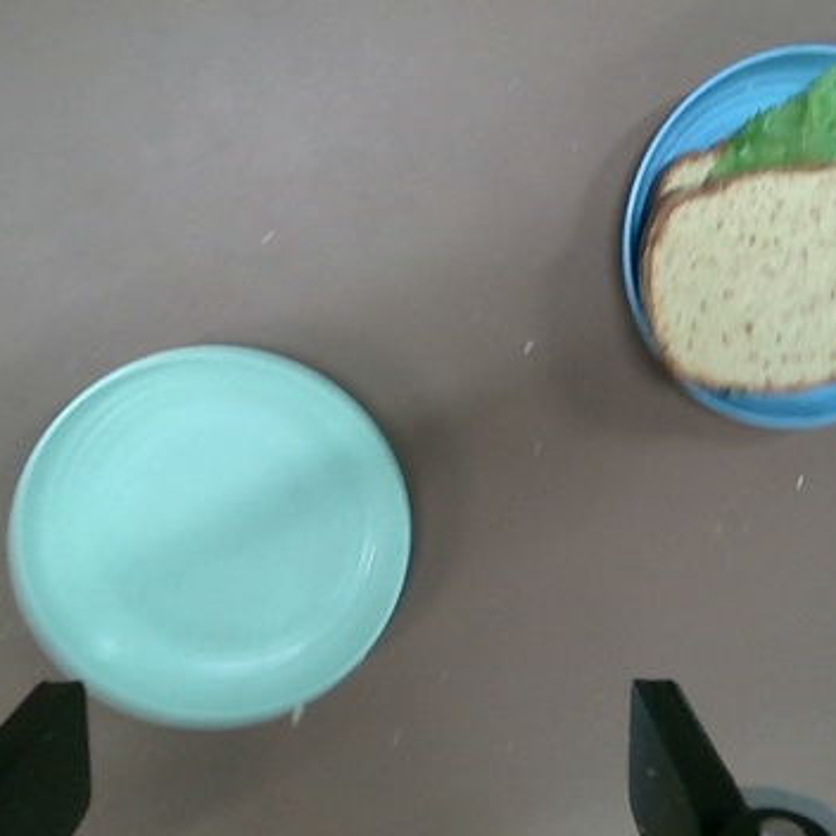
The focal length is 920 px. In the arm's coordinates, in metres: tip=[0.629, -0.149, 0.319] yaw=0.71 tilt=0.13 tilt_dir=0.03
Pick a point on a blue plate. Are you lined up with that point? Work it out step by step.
Blue plate: pixel (758, 81)
Where the gripper would land: (337, 366)
Offset right in the picture ~ 0.225 m
Offset up in the picture ~ 0.144 m
Picture right, in the arm's axes = (cos(yaw), sin(yaw)) = (cos(0.71), sin(0.71)) = (0.758, 0.652)
Picture up, in the arm's axes = (-sin(yaw), cos(yaw)) = (-0.652, 0.758)
Move = offset right * picture right + offset up * picture up = 0.225 * (0.758, 0.652) + 0.144 * (-0.652, 0.758) = (0.077, 0.256) m
New position = tip + move = (0.629, -0.149) + (0.077, 0.256) = (0.706, 0.107) m
Distance to move = sqrt(0.077**2 + 0.256**2) = 0.267 m
Lined up (within 0.02 m)? 0.267 >= 0.02, so no
